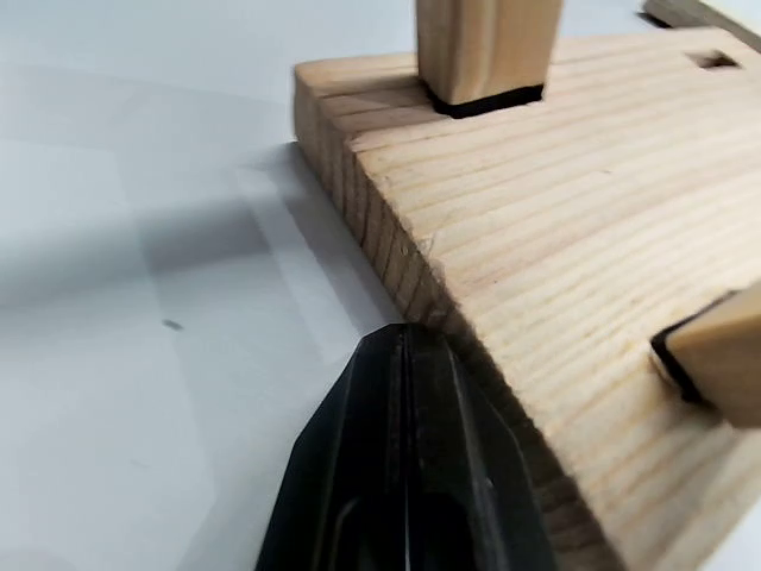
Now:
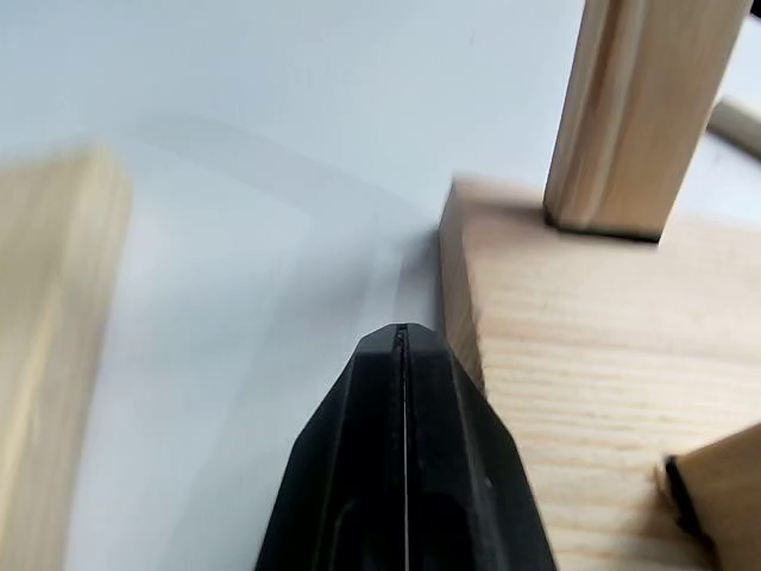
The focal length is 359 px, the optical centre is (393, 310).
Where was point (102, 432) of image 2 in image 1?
out of view
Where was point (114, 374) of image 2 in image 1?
out of view
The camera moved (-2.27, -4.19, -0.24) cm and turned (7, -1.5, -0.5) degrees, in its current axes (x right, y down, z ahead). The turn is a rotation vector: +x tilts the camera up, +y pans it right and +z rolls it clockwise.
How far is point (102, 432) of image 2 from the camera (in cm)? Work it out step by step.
Same point in image 1: out of view, so can't triangulate
Depth by eye ~ 9.0 cm
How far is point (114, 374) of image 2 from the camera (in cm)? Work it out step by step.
Same point in image 1: out of view, so can't triangulate
Depth by eye ~ 9.8 cm
